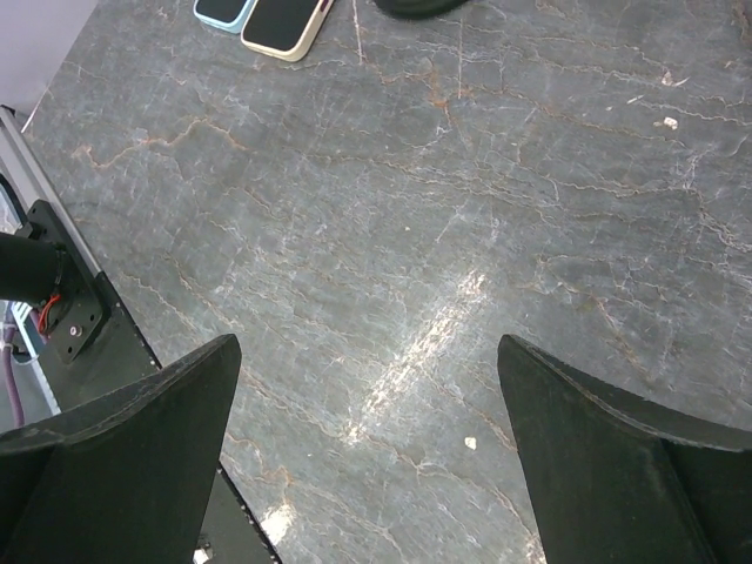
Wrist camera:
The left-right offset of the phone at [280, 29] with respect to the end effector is 7.2 centimetres left.
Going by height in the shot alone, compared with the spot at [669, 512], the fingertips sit higher.
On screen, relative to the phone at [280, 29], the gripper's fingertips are lower.
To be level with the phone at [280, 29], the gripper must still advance 31.8 centimetres.
